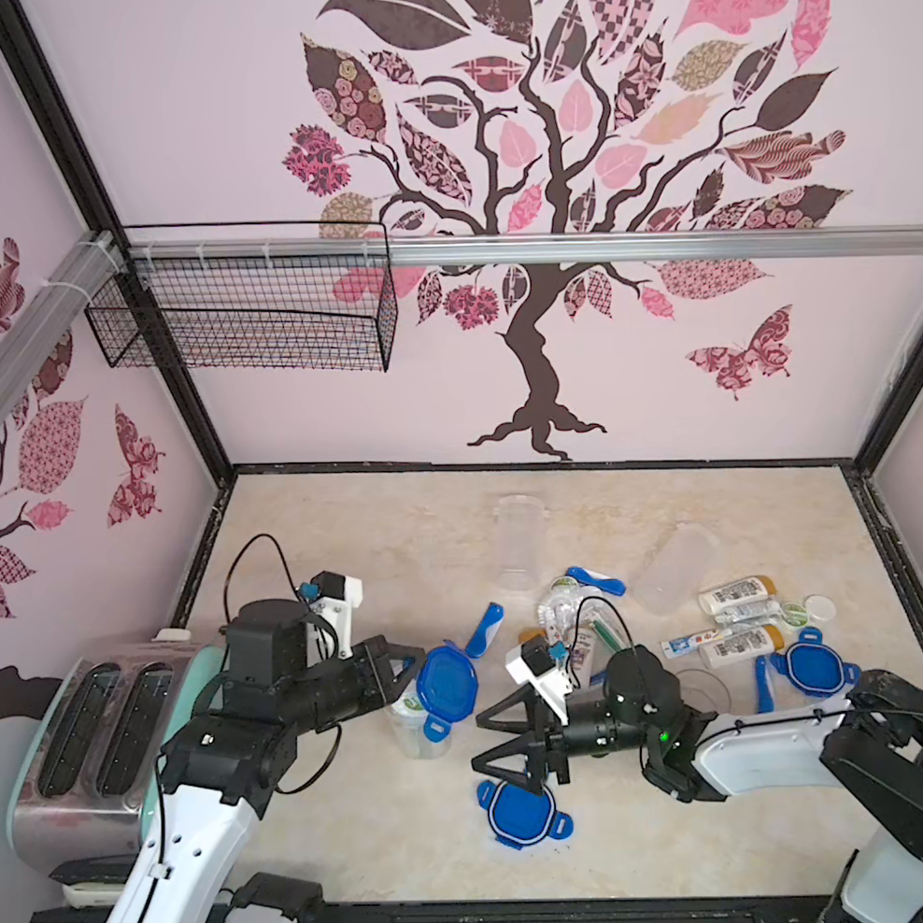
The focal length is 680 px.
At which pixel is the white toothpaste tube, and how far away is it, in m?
(671, 647), 0.996 m
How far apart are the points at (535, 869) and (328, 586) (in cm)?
43.0
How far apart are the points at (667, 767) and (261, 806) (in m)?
0.39
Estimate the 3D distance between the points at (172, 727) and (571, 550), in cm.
62.9
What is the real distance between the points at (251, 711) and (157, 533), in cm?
63.3
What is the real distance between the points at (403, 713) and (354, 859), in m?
0.20
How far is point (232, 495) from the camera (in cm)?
121.0
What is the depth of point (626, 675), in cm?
67.4
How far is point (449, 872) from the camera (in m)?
0.81
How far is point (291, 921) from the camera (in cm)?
63.6
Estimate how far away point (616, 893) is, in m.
0.79
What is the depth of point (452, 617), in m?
1.04
